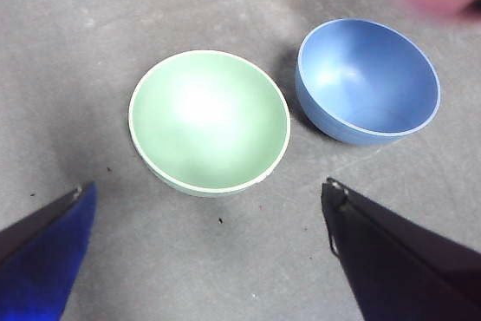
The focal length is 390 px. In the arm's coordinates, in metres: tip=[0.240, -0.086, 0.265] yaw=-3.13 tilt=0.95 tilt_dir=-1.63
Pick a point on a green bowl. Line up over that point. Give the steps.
Green bowl: pixel (209, 121)
Spot straight below the gripper: (186, 306)
Gap right in the picture ≈ 0.020 m
Gap up in the picture ≈ 0.181 m
Picture right, in the arm's axes = (cos(yaw), sin(yaw)) = (cos(-3.13), sin(-3.13)) = (-1.000, -0.012)
Picture up, in the arm's axes = (-sin(yaw), cos(yaw)) = (0.012, -1.000)
Move = gap right * picture right + gap up * picture up = 0.020 * (-1.000, -0.012) + 0.181 * (0.012, -1.000) = (-0.018, -0.181) m
New position = tip + move = (0.240, -0.086) + (-0.018, -0.181) = (0.222, -0.267) m
Length of the move = sqrt((-0.018)^2 + (-0.181)^2) = 0.182 m
Lined up to begin with (within 0.02 m)? 0.182 >= 0.02, so no
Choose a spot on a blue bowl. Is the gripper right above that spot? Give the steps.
Blue bowl: pixel (369, 83)
Spot straight below the gripper: (186, 306)
Gap right in the picture ≈ 0.212 m
Gap up in the picture ≈ 0.237 m
Picture right, in the arm's axes = (cos(yaw), sin(yaw)) = (cos(-3.13), sin(-3.13)) = (-1.000, -0.012)
Picture up, in the arm's axes = (-sin(yaw), cos(yaw)) = (0.012, -1.000)
Move = gap right * picture right + gap up * picture up = 0.212 * (-1.000, -0.012) + 0.237 * (0.012, -1.000) = (-0.209, -0.240) m
New position = tip + move = (0.240, -0.086) + (-0.209, -0.240) = (0.031, -0.326) m
Length of the move = sqrt((-0.209)^2 + (-0.240)^2) = 0.318 m
Lined up (within 0.02 m)? 0.318 >= 0.02, so no
